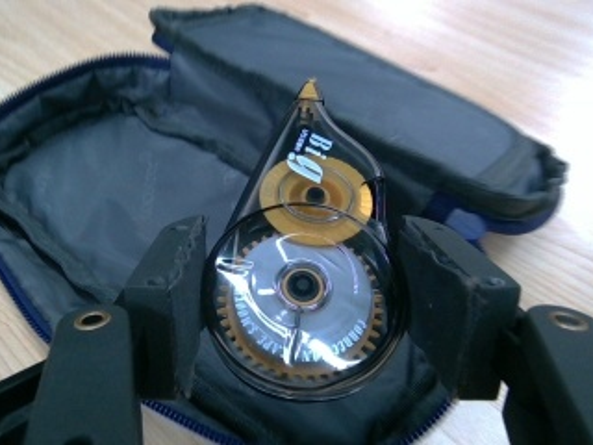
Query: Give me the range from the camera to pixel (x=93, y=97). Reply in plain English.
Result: Estimated at 20.6 cm.
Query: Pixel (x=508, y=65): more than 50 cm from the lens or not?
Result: Nope
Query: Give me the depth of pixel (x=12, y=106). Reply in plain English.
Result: The depth is 17.4 cm.
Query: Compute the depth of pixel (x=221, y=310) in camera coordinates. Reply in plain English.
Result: 8.6 cm or so.
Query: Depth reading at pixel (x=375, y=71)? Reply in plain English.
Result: I'd say 21.6 cm.
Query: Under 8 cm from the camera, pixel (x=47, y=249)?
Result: Nope
